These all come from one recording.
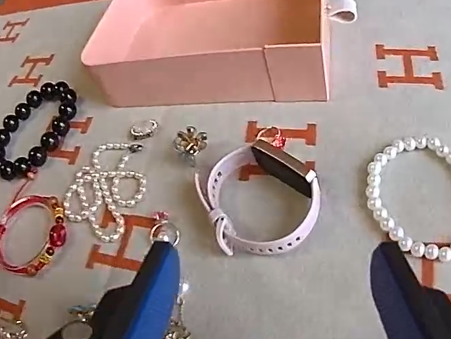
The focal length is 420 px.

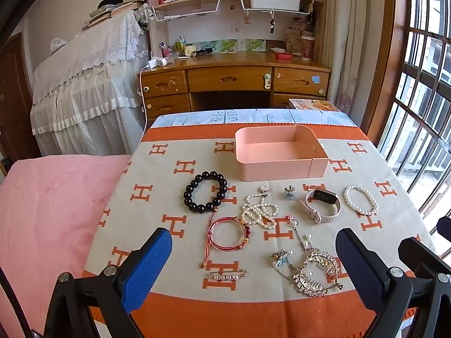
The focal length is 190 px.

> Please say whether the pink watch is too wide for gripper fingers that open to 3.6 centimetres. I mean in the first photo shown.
yes
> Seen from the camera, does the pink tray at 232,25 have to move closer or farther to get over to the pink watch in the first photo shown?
closer
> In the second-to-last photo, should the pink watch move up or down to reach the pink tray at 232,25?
up
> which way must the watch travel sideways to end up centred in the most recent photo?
left
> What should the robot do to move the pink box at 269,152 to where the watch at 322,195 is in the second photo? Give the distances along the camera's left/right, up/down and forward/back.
8.6 centimetres right; 8.8 centimetres down; 11.2 centimetres back
